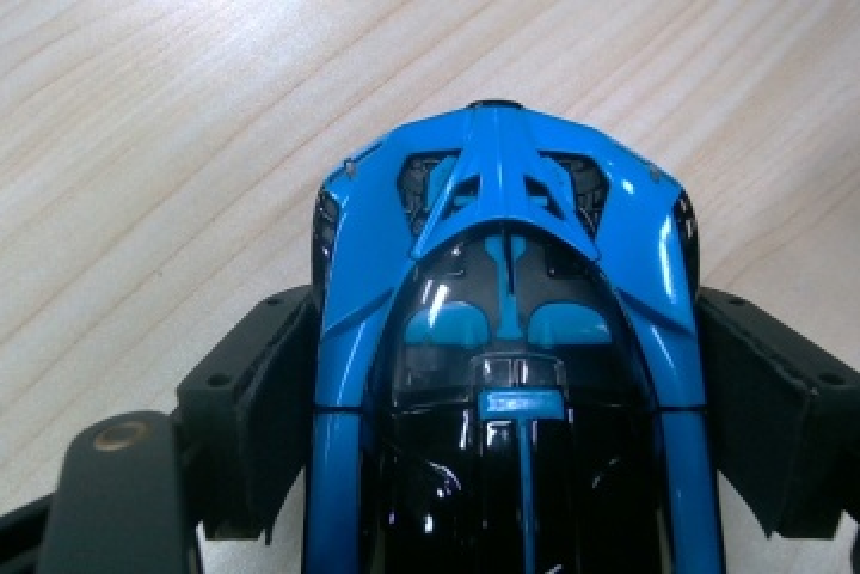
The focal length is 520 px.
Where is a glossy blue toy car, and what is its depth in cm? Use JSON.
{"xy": [510, 446], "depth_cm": 6.9}
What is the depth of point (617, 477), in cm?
7.0
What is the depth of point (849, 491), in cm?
6.1
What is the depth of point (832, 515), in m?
0.064
